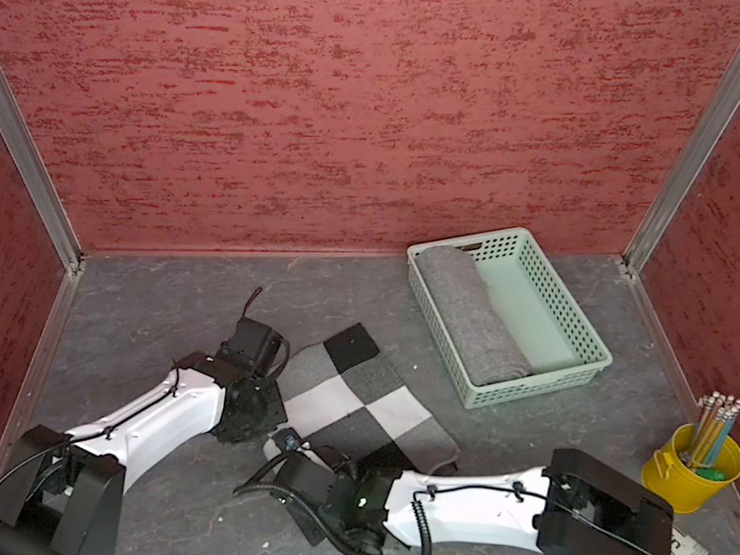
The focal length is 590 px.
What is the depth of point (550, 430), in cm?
99.0
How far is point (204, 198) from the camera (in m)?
1.154
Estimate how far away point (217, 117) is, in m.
1.008
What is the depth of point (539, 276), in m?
1.140
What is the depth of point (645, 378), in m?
1.056
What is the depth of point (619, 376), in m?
1.052
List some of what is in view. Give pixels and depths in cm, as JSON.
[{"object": "grey knitted scarf", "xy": [455, 277], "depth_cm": 108.8}]
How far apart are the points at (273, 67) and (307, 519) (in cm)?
68.2
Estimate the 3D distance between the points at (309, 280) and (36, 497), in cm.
76.0
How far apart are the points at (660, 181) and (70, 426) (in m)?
1.164
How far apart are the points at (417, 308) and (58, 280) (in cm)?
74.9
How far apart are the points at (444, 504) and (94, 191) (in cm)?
92.0
